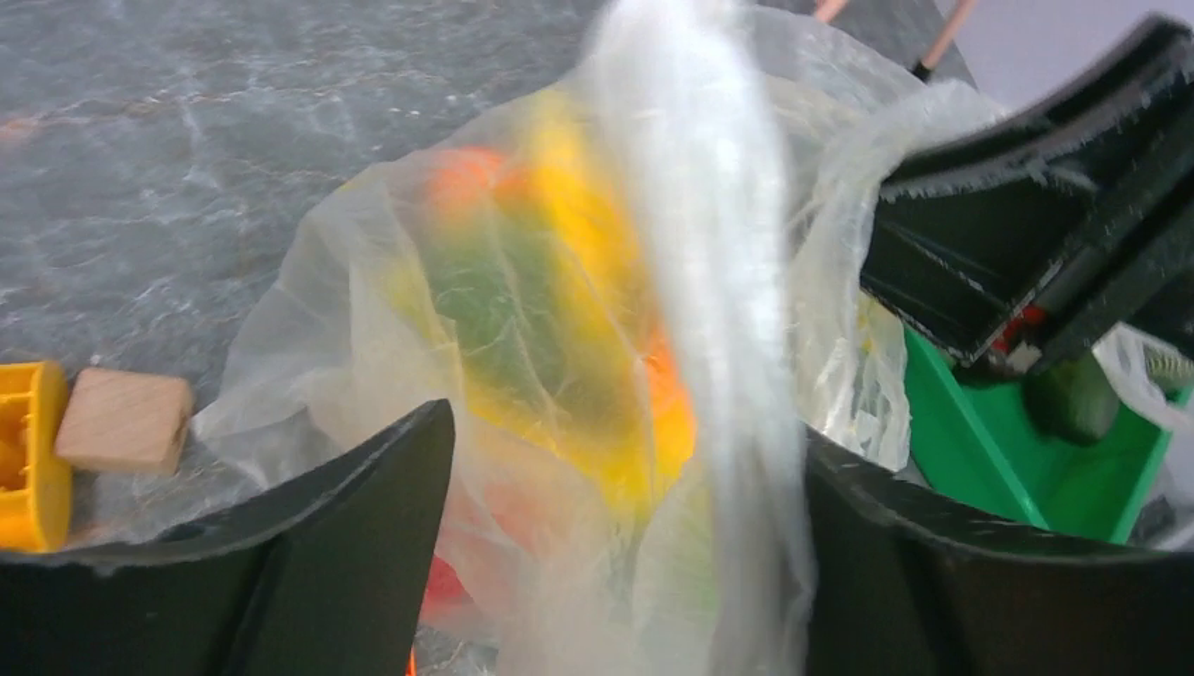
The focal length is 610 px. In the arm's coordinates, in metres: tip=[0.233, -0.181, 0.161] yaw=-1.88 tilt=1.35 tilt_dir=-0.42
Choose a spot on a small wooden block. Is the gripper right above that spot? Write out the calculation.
Small wooden block: at (121, 433)
Spot straight below the gripper: (451, 513)
Error right in the picture: about -0.120 m
Error up in the picture: about 0.012 m
Picture right, in the arm's axes = (cos(yaw), sin(yaw)) = (cos(-1.88), sin(-1.88)) = (-0.304, -0.953)
Picture up, in the arm's axes = (-sin(yaw), cos(yaw)) = (0.953, -0.304)
Move = error right * picture right + error up * picture up = -0.120 * (-0.304, -0.953) + 0.012 * (0.953, -0.304) = (0.048, 0.111) m
Target = tip + move = (0.233, -0.181) + (0.048, 0.111) = (0.281, -0.070) m
Distance to move = sqrt(0.048^2 + 0.111^2) = 0.121 m
Lined up (within 0.02 m)? 0.121 >= 0.02, so no
